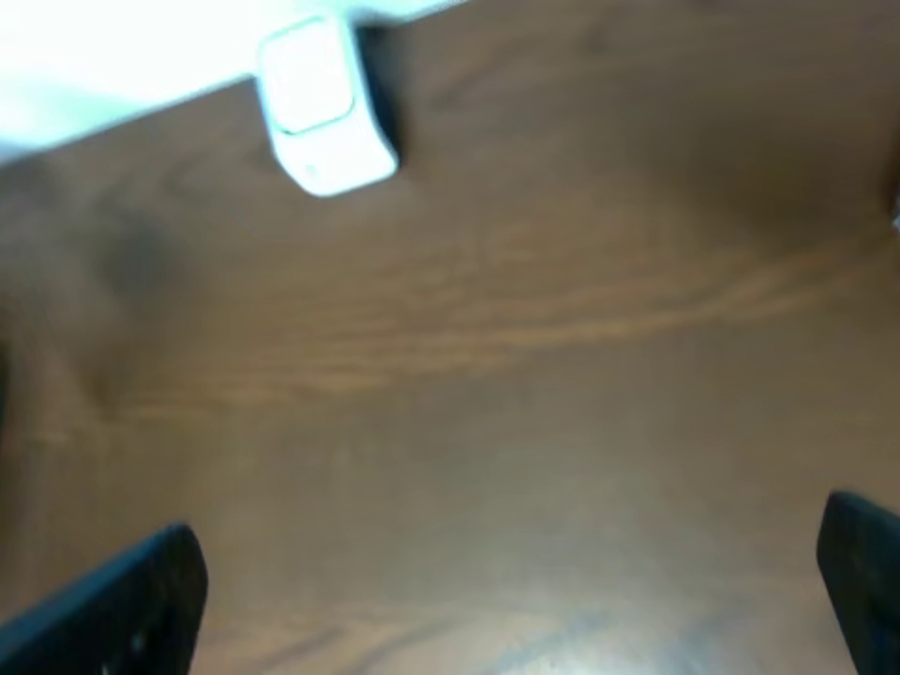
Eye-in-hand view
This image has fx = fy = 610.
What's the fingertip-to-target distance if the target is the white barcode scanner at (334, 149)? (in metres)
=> ~0.449 m
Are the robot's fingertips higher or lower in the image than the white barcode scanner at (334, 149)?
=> lower
